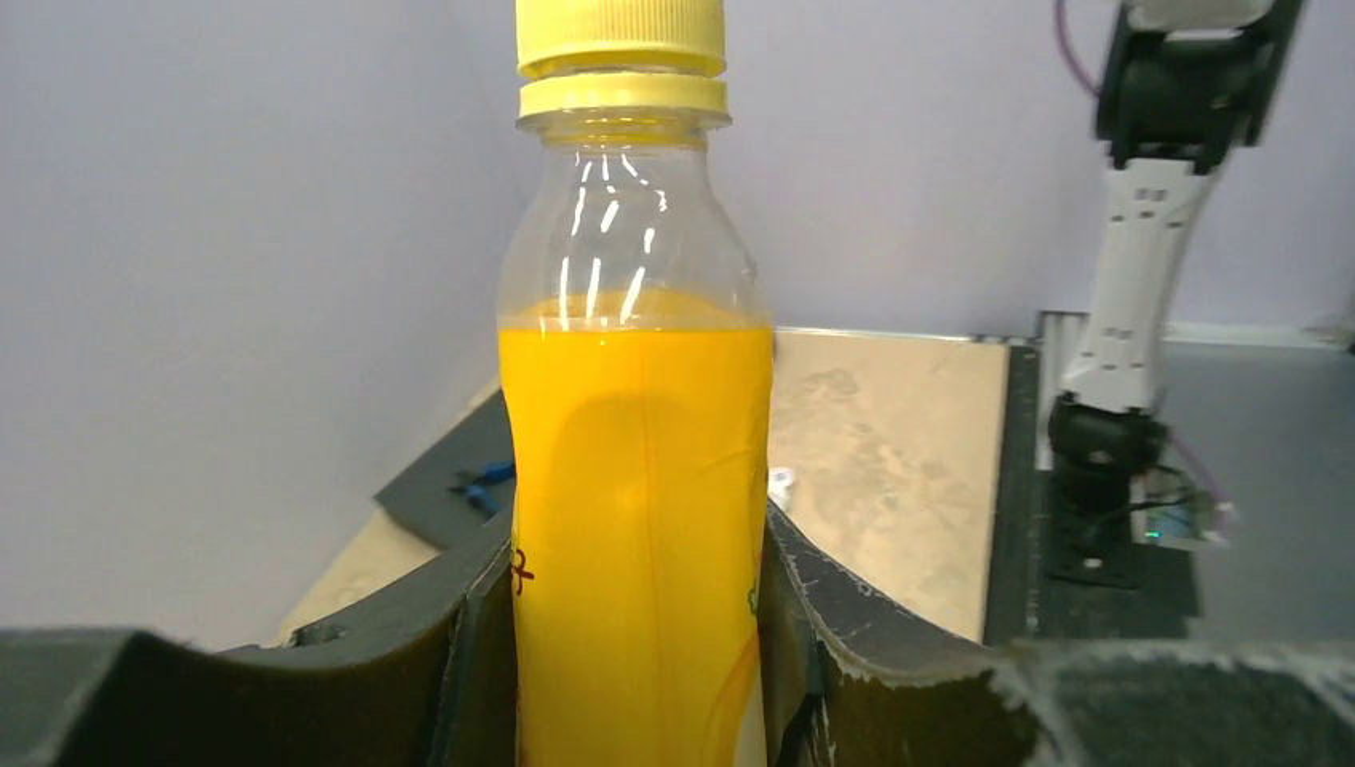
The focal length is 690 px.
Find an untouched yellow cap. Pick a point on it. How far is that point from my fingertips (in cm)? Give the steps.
Where the fingertips would meet: pixel (652, 500), depth ~ 14.8 cm
Untouched yellow cap: pixel (614, 35), depth ~ 8.8 cm
Forward = object depth - fingertip depth = 8.8 - 14.8 = -6.0 cm
Right of the fingertips ~ -0.2 cm
Down from the fingertips ~ -6.9 cm
Straight-line distance = sqrt(forward**2 + right**2 + down**2) = sqrt((-6.0)**2 + (-0.2)**2 + (-6.9)**2) = 9.1 cm
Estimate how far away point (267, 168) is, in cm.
69.7
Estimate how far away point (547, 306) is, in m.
0.092
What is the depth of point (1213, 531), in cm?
60.0
